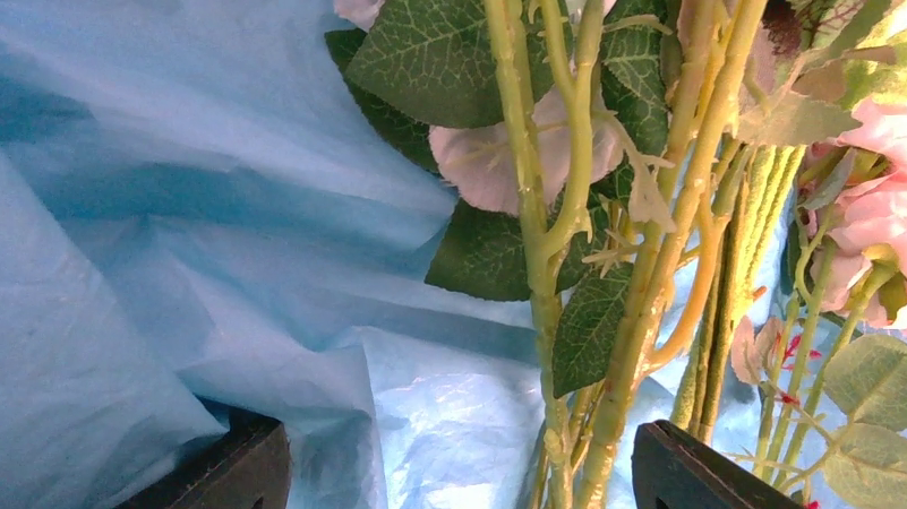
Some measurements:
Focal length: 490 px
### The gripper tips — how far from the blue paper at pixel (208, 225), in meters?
About 0.062 meters.

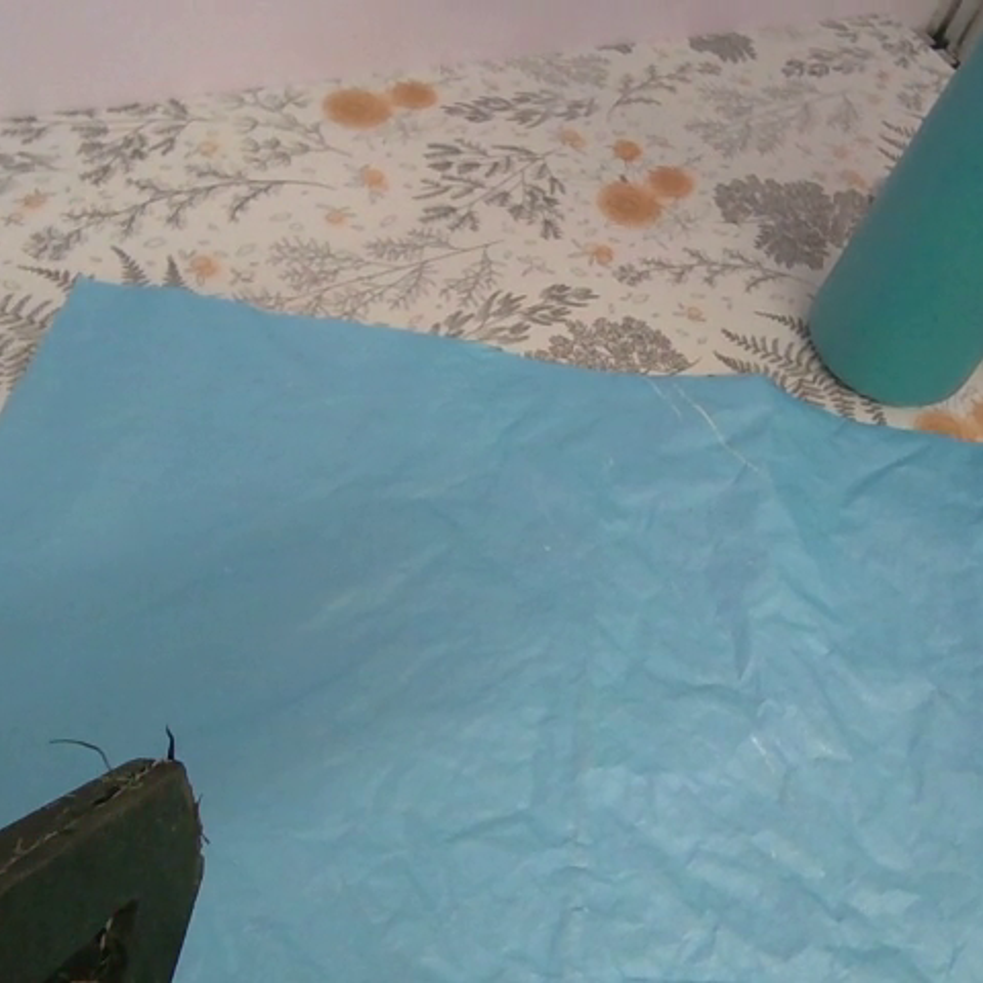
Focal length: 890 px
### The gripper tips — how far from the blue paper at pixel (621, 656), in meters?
About 0.291 meters.

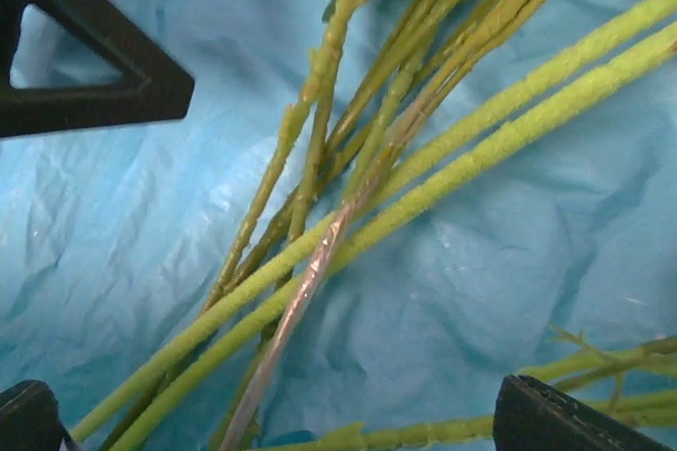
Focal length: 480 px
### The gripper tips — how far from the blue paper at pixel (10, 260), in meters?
About 0.202 meters.

